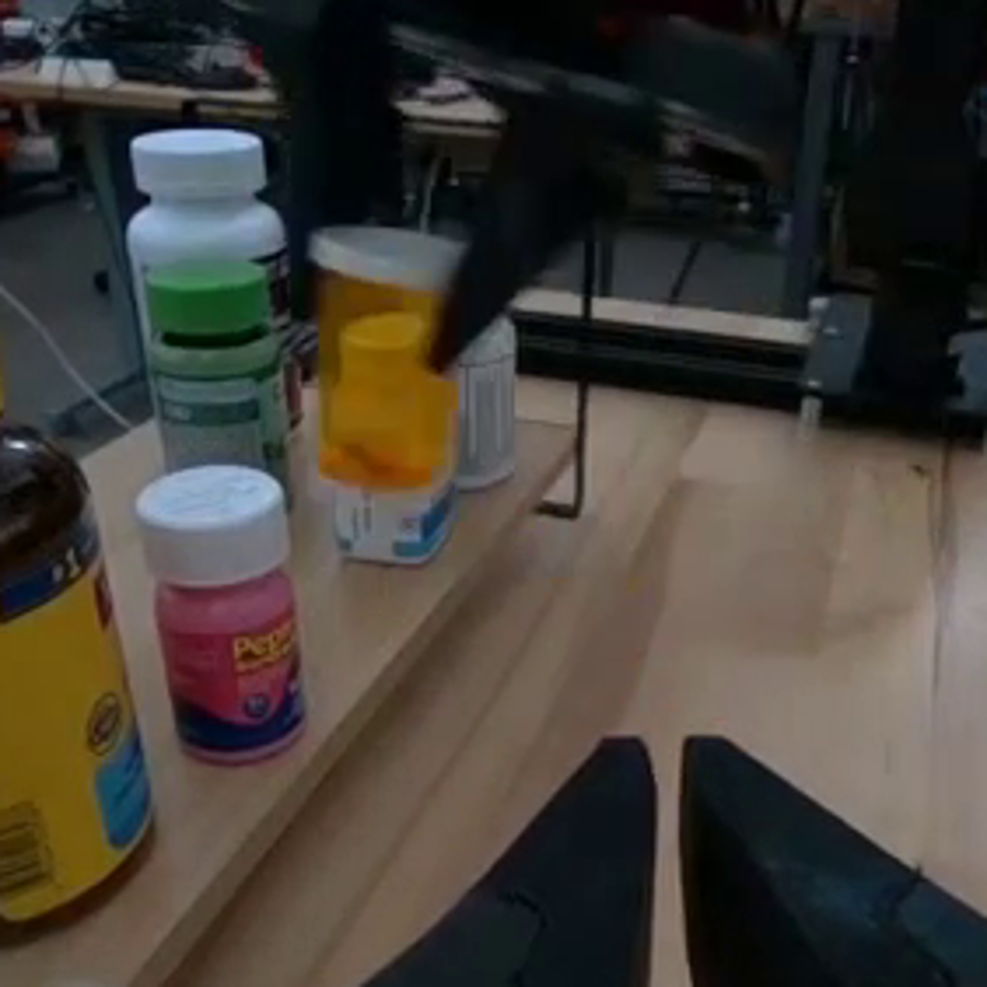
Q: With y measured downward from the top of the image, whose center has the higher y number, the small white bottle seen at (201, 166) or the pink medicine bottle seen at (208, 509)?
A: the pink medicine bottle
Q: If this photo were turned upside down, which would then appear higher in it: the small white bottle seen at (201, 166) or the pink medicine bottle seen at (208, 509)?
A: the pink medicine bottle
